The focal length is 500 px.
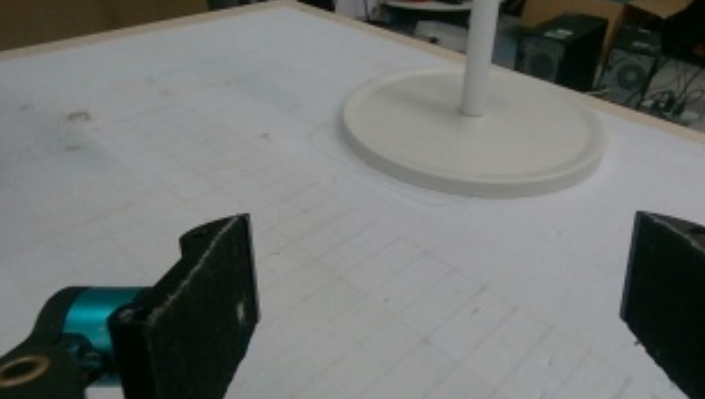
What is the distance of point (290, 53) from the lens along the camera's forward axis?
1.799ft

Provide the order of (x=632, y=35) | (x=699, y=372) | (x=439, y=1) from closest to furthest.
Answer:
(x=699, y=372)
(x=632, y=35)
(x=439, y=1)

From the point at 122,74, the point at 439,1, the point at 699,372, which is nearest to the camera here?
the point at 699,372

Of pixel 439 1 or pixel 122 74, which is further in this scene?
pixel 439 1

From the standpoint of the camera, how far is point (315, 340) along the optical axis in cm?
22.8

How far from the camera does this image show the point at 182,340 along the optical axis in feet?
0.237

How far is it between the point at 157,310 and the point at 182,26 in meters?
0.630

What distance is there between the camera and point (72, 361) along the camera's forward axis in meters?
0.064

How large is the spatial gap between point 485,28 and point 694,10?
101.50 inches

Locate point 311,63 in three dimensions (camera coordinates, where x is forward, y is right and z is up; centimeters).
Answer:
(52.7, -4.1, 14.0)

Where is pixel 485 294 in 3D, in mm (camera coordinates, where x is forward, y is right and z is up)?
(249, 68, -49)

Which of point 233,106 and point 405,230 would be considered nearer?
point 405,230

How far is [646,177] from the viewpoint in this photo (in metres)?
0.341

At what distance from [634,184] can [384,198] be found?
17.6 centimetres

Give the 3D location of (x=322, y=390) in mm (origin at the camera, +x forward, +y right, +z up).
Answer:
(206, -12, -80)

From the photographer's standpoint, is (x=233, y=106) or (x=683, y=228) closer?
(x=683, y=228)

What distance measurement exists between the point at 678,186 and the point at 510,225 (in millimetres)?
138

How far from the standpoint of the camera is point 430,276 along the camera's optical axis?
0.262 m

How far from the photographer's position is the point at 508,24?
3.013 metres

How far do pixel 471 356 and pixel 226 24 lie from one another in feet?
1.813

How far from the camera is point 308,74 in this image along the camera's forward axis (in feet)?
1.636

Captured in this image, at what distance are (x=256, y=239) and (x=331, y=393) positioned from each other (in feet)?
0.364

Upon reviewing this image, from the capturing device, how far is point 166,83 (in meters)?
0.478
